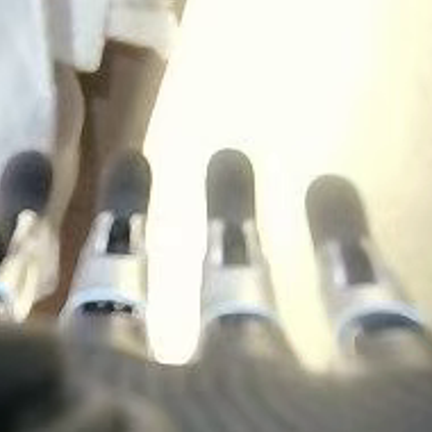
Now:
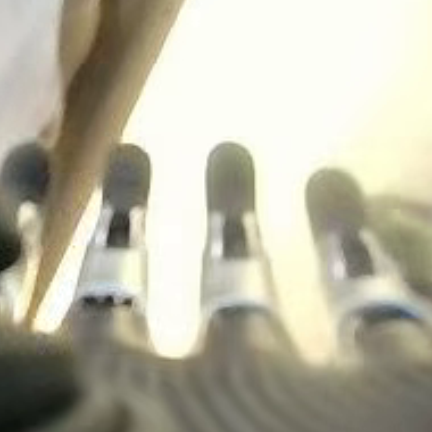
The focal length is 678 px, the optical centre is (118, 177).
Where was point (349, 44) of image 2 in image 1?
[305, 116]
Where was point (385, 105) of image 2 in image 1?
[347, 169]
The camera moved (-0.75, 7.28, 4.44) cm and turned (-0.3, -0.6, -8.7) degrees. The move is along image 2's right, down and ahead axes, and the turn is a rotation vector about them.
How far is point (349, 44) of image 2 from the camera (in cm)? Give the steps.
In image 1: (305, 116)
Lens distortion: small
Corrected for the turn = (305, 116) rotated by (0.3, 0.6, 8.7) degrees = (320, 142)
Disparity in y = 142 − 44 = 98 px
Pixels from centre = 142 − 177 = -35 px
Depth = (focal length × move down − pixels from centre × move ahead) ÷ disparity = (678 × 7.28 − (-35) × 4.44) ÷ 98 = (4935.84 − (-155.4)) ÷ 98 = 5091.24 ÷ 98 = 52.0 cm
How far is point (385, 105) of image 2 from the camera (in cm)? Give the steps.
In image 1: (347, 169)
Lens distortion: small
Corrected for the turn = (347, 169) rotated by (0.3, 0.6, 8.7) degrees = (354, 201)
Disparity in y = 201 − 105 = 96 px
Pixels from centre = 201 − 177 = 24 px
Depth = (focal length × move down − pixels from centre × move ahead) ÷ disparity = (678 × 7.28 − 24 × 4.44) ÷ 96 = (4935.84 − 106.56) ÷ 96 = 4829.28 ÷ 96 = 50.3 cm
